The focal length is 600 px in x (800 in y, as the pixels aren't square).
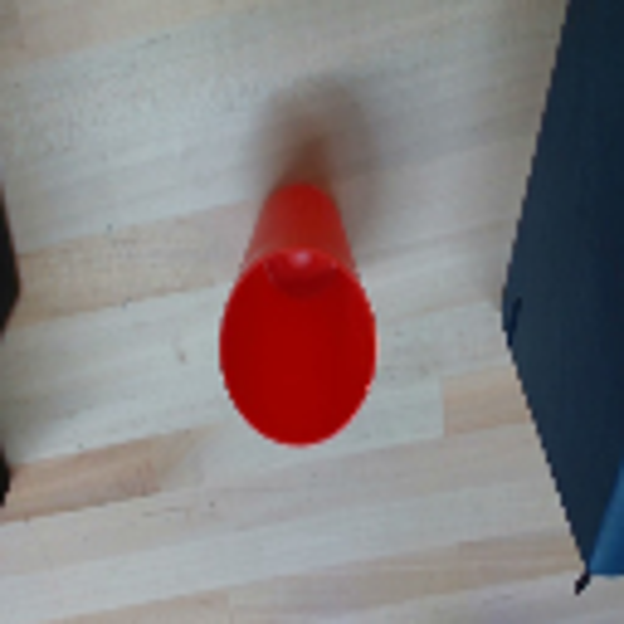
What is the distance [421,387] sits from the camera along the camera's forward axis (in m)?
0.379

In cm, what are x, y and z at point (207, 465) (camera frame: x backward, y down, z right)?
(-38.8, 7.5, -6.8)

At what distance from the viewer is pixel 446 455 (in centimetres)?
39.9

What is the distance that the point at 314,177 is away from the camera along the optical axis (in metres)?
0.326

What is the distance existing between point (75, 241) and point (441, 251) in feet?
0.667

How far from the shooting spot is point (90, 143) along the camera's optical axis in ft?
1.019

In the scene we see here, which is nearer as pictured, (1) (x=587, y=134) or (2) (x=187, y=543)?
(1) (x=587, y=134)

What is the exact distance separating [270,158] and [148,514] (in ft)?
0.662

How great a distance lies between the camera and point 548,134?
1.025 feet

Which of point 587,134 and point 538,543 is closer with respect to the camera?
point 587,134

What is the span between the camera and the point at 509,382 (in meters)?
0.380

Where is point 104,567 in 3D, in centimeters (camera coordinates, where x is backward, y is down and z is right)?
(-41.7, 13.3, -14.3)

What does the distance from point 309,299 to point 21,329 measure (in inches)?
6.50

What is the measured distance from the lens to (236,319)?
28.1 centimetres

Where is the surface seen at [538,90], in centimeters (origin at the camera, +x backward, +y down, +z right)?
(-31.6, -8.6, 11.7)

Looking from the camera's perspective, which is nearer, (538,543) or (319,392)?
(319,392)

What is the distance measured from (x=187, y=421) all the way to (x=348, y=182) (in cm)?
15.0

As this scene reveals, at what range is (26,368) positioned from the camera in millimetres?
356

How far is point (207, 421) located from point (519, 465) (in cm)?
20.7

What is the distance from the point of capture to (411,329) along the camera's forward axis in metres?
0.363

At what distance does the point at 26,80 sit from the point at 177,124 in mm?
74
